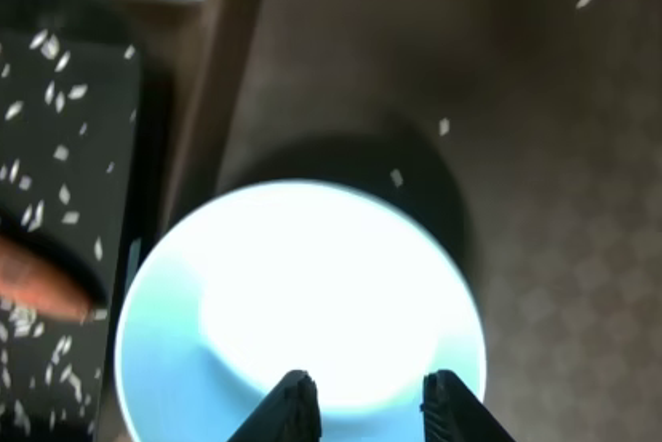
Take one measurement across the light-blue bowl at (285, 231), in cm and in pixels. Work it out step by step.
Real size ≈ 11.7 cm
Edges: (119, 328), (484, 352)
Size in pixels = √((484 - 119)² + (352 - 328)²) = 366 px
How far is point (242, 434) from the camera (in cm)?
6.9
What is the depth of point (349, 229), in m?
0.196
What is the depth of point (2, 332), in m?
0.214
